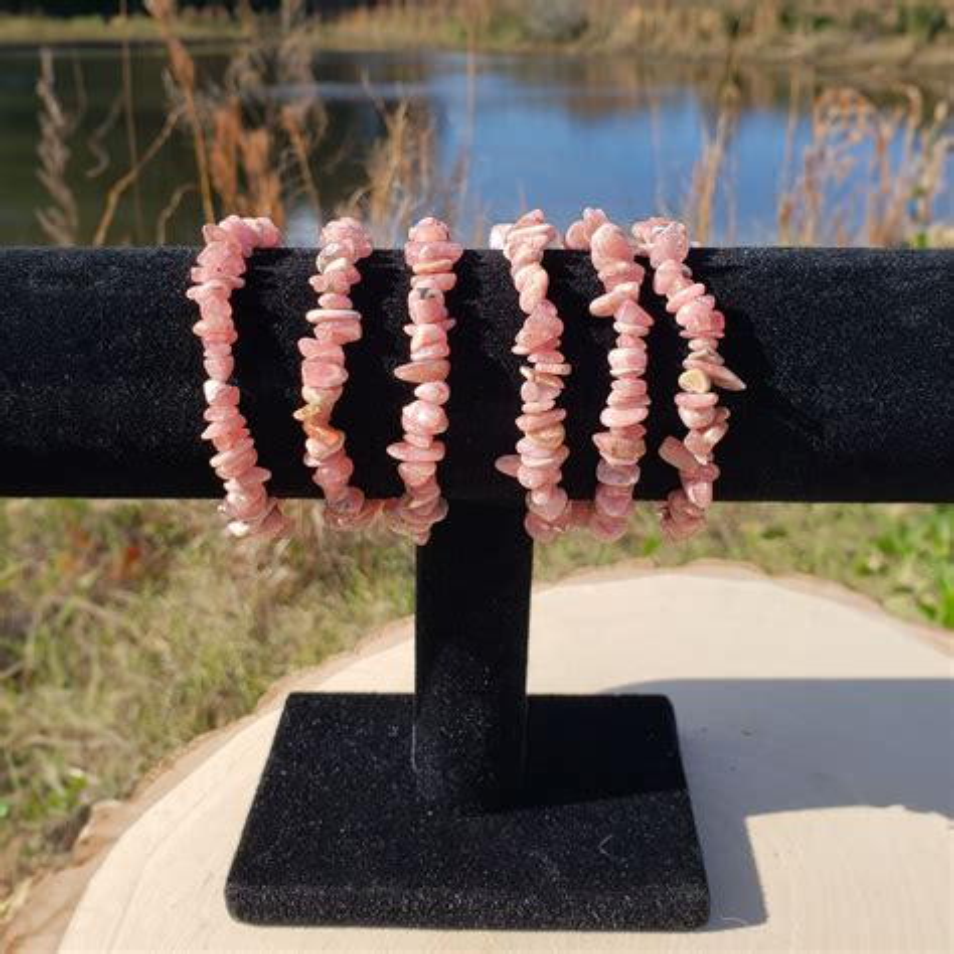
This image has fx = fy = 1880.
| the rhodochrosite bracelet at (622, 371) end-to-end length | 0.065 m |
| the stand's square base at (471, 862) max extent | 0.102 m |
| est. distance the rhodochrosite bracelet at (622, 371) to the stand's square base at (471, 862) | 0.123 m |
